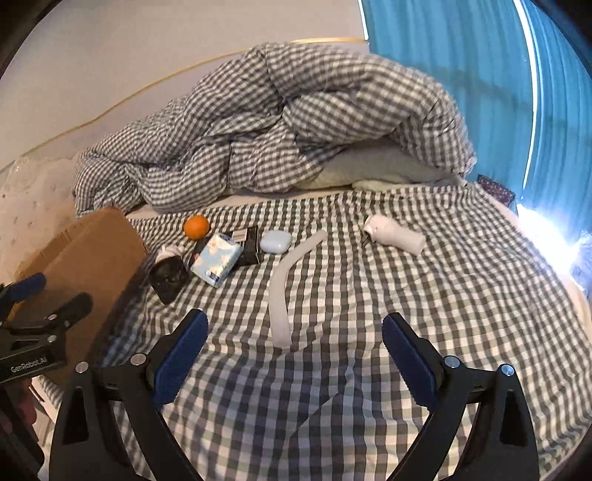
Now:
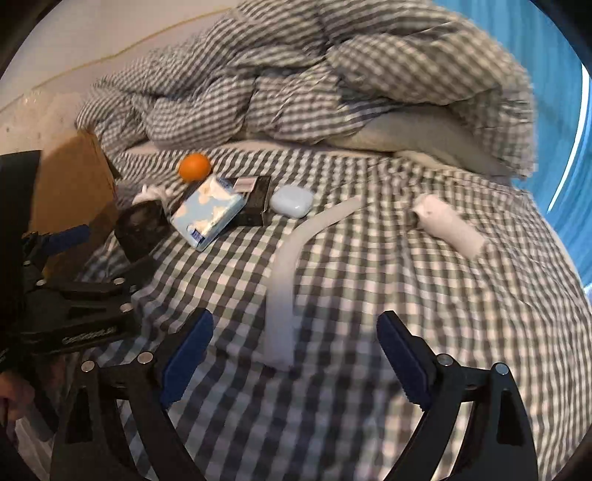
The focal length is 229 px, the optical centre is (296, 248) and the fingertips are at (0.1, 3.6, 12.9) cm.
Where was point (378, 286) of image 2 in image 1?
[342, 287]
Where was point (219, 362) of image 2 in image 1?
[244, 352]
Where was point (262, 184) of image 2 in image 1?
[252, 233]
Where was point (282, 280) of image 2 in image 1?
[276, 295]
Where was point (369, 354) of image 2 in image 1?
[339, 327]
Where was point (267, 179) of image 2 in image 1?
[255, 229]
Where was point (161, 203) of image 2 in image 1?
[180, 258]
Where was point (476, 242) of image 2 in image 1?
[416, 241]
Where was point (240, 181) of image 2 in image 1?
[235, 233]
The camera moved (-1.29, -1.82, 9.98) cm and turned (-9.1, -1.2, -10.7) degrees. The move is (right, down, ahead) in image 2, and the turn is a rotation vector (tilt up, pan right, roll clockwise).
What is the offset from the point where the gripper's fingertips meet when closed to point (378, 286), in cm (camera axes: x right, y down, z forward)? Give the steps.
Match in image 1: (342, 287)
Lens distortion: too large to triangulate
Estimated depth ≈ 18.7 cm
Right of the camera ≈ 7.1 cm
Down from the camera ≈ 3.3 cm
From the fingertips = (right, down, depth) − fingertips = (7.1, 3.3, 18.7) − (0.1, 3.6, 12.9) = (7.0, -0.3, 5.8) cm
Between the fingers? no
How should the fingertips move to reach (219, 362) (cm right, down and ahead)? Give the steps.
Match in image 1: (244, 352)
Lens distortion: noticeable, but triangulation still works here
Corrected for the turn = (244, 352) rotated by (9.1, 1.2, 10.7) degrees = (238, 300)
Parallax in y = 300 − 362 = -62 px
Pixels from centre = 300 − 248 = 52 px
Depth = (focal length × move down − pixels from centre × move ahead) / parallax = (229 × (-1.82) − 52 × 9.98) / (-62) = (-416.78 − 518.96) / (-62) = -935.74 / (-62) = 15.1 cm
Right of the camera ≈ -5.8 cm
Down from the camera ≈ 8.6 cm
From the fingertips = (right, down, depth) − fingertips = (-5.8, 8.6, 15.1) − (0.1, 3.6, 12.9) = (-5.9, 5.0, 2.2) cm
Between the fingers? no
